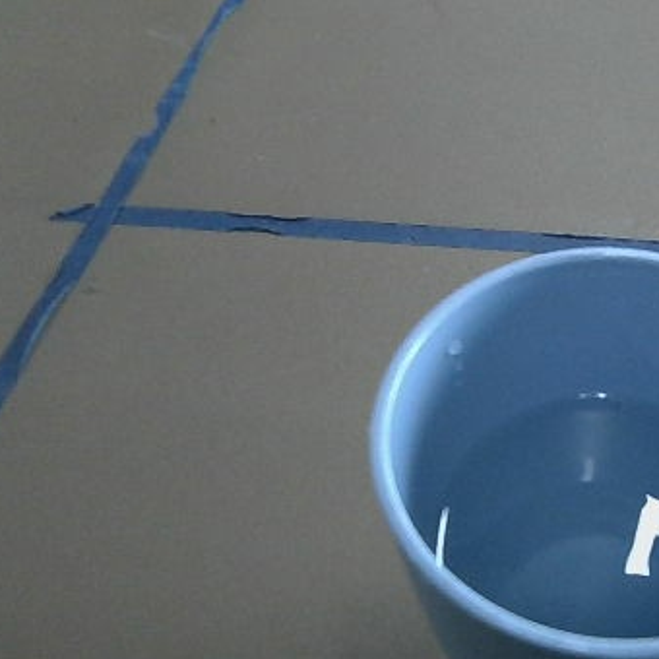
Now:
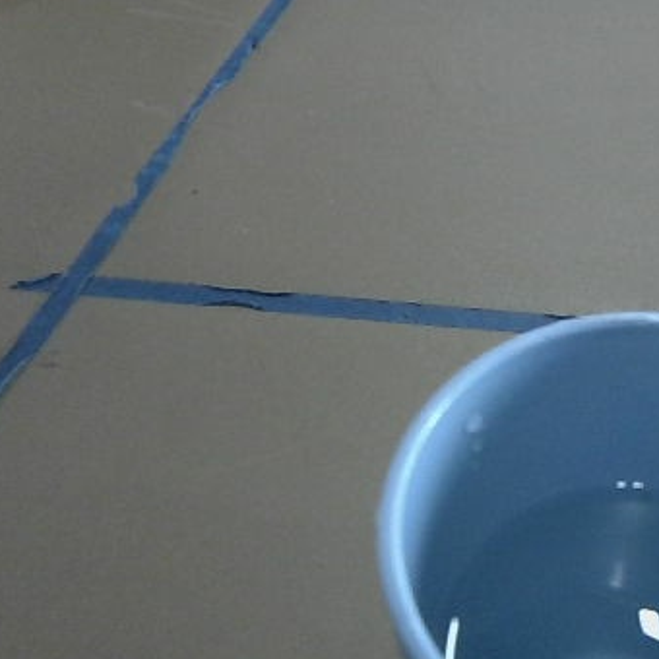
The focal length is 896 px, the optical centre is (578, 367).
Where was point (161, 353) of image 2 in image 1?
[190, 278]
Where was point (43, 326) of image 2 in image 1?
[82, 254]
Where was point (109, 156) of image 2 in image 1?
[129, 86]
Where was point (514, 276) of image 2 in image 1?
[515, 196]
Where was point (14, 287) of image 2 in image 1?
[52, 218]
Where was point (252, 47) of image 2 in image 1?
out of view
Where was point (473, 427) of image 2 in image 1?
[455, 350]
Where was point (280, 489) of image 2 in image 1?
[303, 400]
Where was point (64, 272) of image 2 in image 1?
[97, 202]
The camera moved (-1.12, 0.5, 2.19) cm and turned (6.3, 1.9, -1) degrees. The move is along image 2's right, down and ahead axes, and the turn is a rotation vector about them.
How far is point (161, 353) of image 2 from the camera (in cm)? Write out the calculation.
Same point in image 1: (190, 278)
Lens distortion: small
Without the rotation = (190, 278) rotated by (-6.3, -1.9, 1) degrees = (157, 369)
Shift in y = 369 - 353 = 16 px
Pixels from centre = 369 - 367 = 2 px
Depth = (focal length · move down - pixels from centre · move ahead) / shift = (896 · 0.5 - 2 · 2.19) / 16 = (448 - 4.38) / 16 = 443.62 / 16 = 27.7 cm
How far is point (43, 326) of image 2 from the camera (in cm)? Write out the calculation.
Same point in image 1: (82, 254)
Lens distortion: small
Without the rotation = (82, 254) rotated by (-6.3, -1.9, 1) degrees = (48, 343)
Shift in y = 343 - 326 = 17 px
Pixels from centre = 343 - 367 = -24 px
Depth = (focal length · move down - pixels from centre · move ahead) / shift = (896 · 0.5 - (-24) · 2.19) / 17 = (448 - (-52.56)) / 17 = 500.56 / 17 = 29.4 cm
